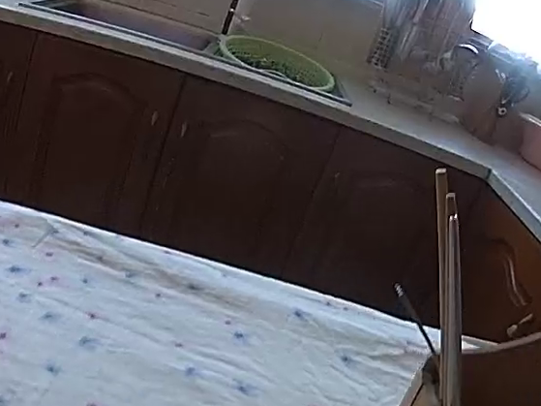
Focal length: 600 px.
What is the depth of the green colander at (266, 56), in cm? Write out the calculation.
Physical size ≈ 31.7 cm
Edge pixels: (219, 39), (335, 81)
Size in the image = √((335 - 219)² + (81 - 39)²) = 123 px
Distance = focal length × physical size / size in the image = 600 × 31.7 / 123 = 154.6 cm
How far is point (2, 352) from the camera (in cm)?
36.0
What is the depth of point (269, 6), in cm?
163.2
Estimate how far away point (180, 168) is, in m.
1.277
